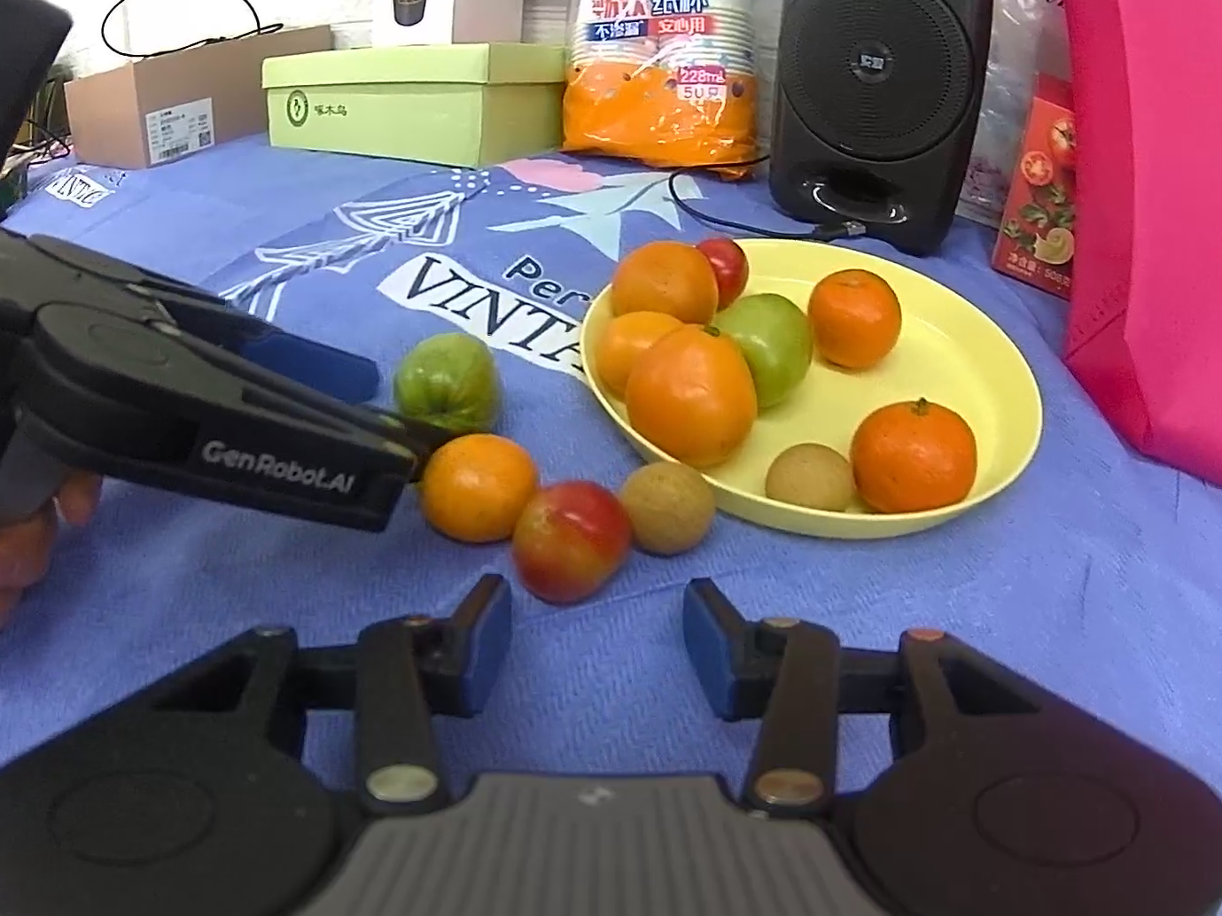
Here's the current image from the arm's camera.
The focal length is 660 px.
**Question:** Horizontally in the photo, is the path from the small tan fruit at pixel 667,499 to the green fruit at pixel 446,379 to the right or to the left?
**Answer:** Left.

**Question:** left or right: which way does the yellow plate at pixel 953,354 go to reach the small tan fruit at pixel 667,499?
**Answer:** Left.

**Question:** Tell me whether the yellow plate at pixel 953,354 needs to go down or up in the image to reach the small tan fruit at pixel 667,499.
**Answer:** Down.

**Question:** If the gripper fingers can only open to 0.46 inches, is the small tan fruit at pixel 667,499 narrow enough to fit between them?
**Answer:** No.

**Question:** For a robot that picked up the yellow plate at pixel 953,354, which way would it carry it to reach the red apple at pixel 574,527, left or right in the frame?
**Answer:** Left.

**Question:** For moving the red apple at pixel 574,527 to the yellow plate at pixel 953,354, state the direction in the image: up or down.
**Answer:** Up.

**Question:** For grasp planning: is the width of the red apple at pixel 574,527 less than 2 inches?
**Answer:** Yes.

